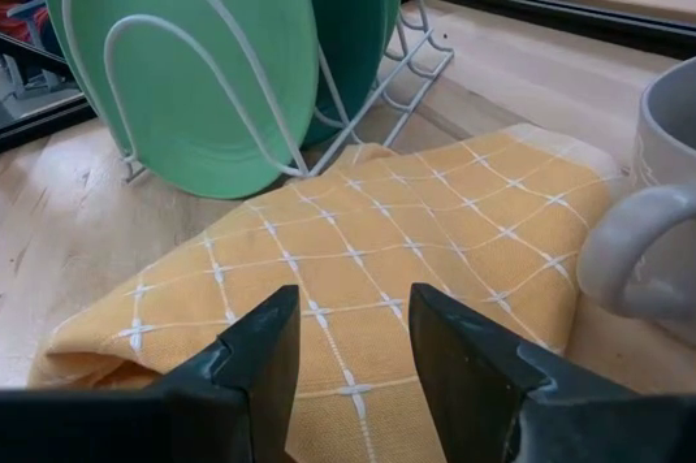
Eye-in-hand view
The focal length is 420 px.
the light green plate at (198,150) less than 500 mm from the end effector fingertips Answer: Yes
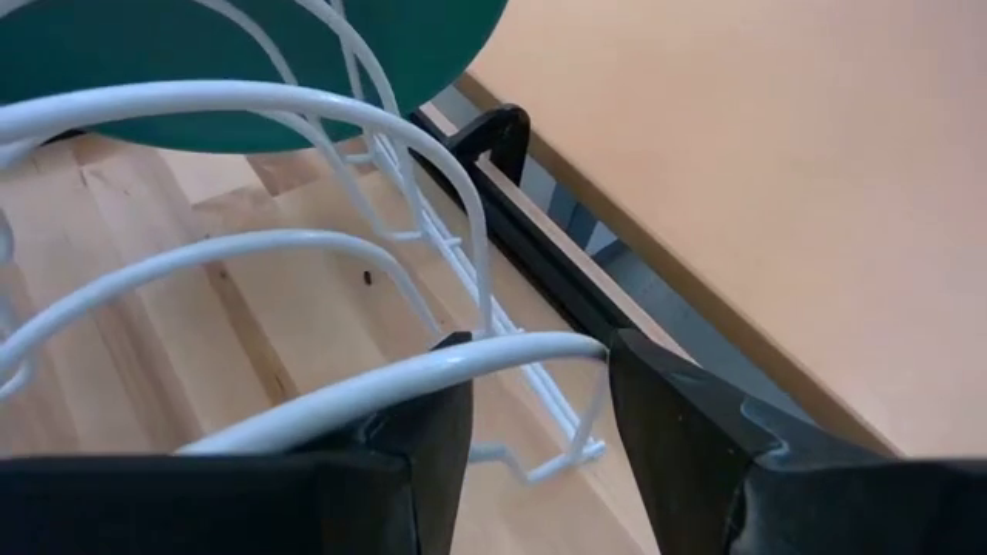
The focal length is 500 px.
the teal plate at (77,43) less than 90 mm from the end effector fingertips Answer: No
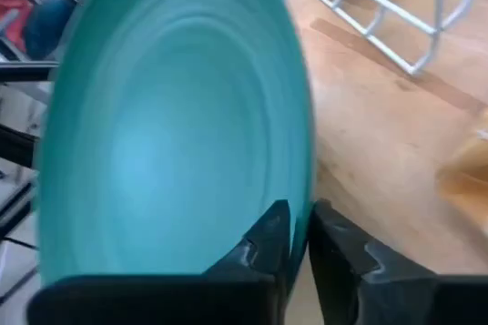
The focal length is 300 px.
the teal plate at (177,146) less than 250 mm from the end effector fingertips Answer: Yes
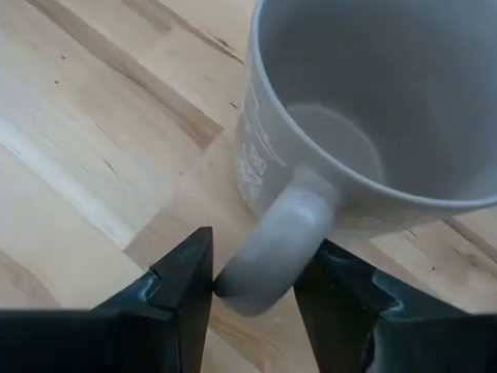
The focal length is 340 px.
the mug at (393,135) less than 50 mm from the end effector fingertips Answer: No
